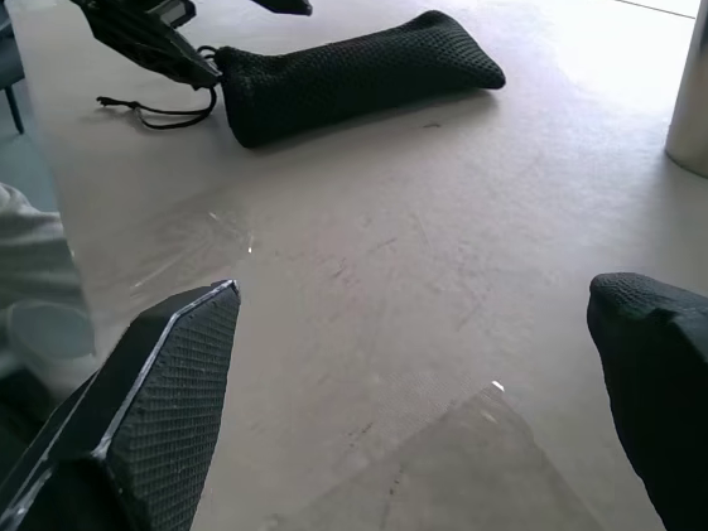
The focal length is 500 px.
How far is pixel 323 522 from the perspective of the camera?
124mm

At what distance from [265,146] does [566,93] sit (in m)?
0.162

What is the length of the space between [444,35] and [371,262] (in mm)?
163

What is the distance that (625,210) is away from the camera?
189mm

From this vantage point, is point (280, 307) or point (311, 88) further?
point (311, 88)

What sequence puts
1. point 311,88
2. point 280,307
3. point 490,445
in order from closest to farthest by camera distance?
point 490,445, point 280,307, point 311,88

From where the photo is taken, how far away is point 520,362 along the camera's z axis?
0.487 feet

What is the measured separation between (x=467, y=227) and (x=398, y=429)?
90mm

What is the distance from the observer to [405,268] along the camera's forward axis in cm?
18.6

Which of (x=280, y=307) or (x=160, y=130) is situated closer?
(x=280, y=307)

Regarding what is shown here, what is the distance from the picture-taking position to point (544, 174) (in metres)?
0.213

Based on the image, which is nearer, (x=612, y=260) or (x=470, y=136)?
(x=612, y=260)

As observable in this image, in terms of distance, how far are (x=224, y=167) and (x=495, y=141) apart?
135 millimetres

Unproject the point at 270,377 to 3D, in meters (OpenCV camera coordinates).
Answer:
(-0.026, 0.035, 0.158)

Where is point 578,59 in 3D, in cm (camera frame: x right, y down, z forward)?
(13.3, -12.2, 29.0)

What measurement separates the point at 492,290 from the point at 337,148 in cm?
12.1

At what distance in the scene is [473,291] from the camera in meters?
0.172

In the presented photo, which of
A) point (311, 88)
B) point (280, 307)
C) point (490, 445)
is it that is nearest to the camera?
point (490, 445)

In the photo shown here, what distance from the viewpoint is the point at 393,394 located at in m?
0.148

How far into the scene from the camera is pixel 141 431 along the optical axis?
0.061m

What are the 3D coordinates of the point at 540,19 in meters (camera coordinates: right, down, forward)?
(0.130, -0.171, 0.341)

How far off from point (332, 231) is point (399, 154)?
61 mm

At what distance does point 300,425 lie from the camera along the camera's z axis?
14.4 centimetres
